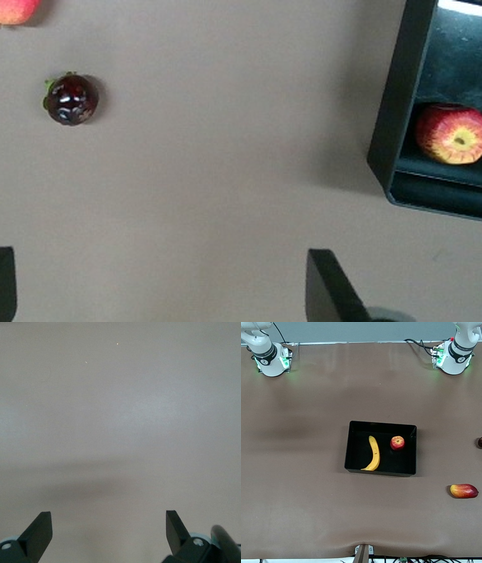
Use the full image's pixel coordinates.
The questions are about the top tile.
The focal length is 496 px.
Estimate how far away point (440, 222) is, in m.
0.626
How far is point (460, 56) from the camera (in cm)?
58.9
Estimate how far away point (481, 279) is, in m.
0.636
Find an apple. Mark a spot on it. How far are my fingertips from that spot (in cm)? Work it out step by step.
Where the fingertips would meet: pixel (160, 274), depth: about 16.4 cm
Apple: pixel (454, 134), depth: about 53.7 cm
Forward = object depth - fingertip depth = 53.7 - 16.4 = 37.3 cm
Right of the fingertips: about 29.8 cm
Down from the fingertips: about -1.0 cm
Straight-line distance = sqrt(forward^2 + right^2 + down^2) = sqrt(37.3^2 + 29.8^2 + (-1.0)^2) = 47.8 cm
